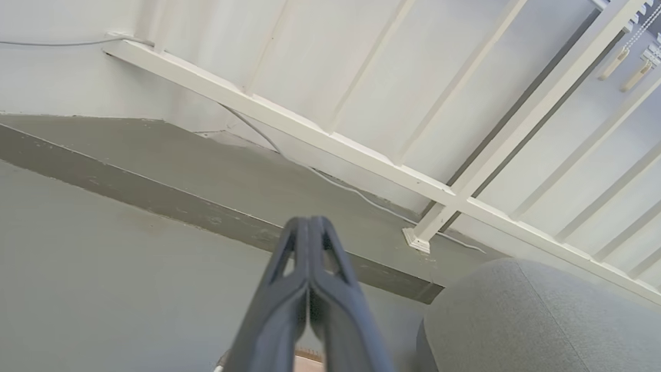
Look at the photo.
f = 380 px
> distance from camera to pixel (468,243)?
124.4 cm.
> distance from camera to pixel (427,94)?
101.3 cm.
> distance from camera to pixel (616,244)?
115.6 cm.
> distance from camera to pixel (400,296)?
93.3 cm.
> distance from camera to pixel (625,30)?
85.7 cm.
> distance from camera to pixel (290,77)?
96.1 cm.
> Distance from camera to pixel (565,217): does it exceed 250 cm? Return a boolean.
False
